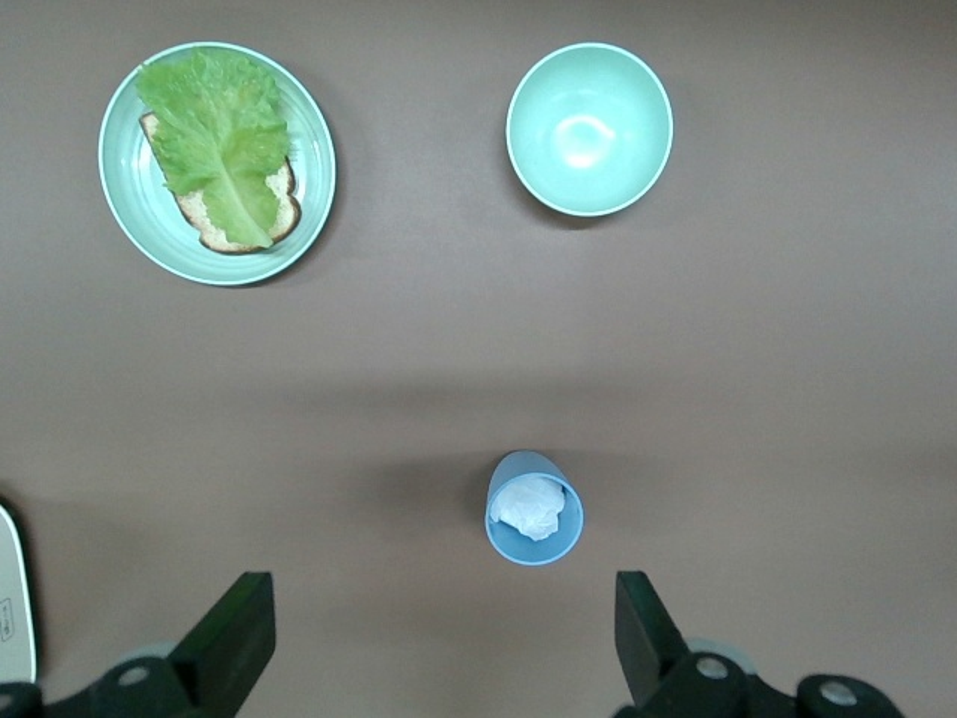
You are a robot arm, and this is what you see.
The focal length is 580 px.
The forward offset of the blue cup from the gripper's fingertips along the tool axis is 35.1 cm.
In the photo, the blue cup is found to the right of the gripper.
